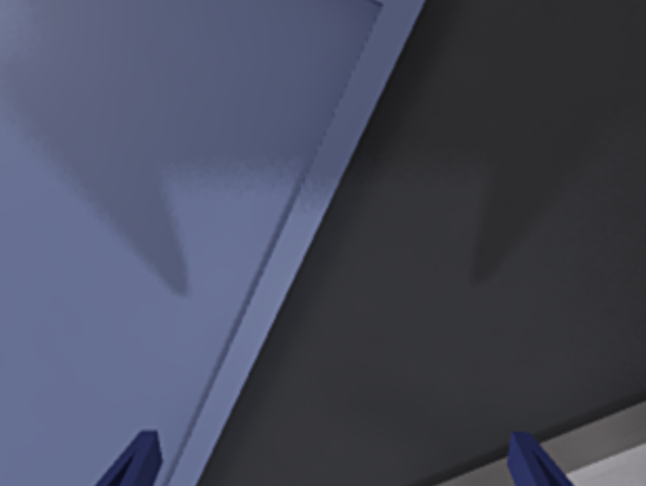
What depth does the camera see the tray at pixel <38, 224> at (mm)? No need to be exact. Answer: 148 millimeters.
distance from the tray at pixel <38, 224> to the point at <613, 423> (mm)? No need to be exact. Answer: 179 millimeters.
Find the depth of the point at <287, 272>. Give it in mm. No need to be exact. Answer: 145 millimeters.
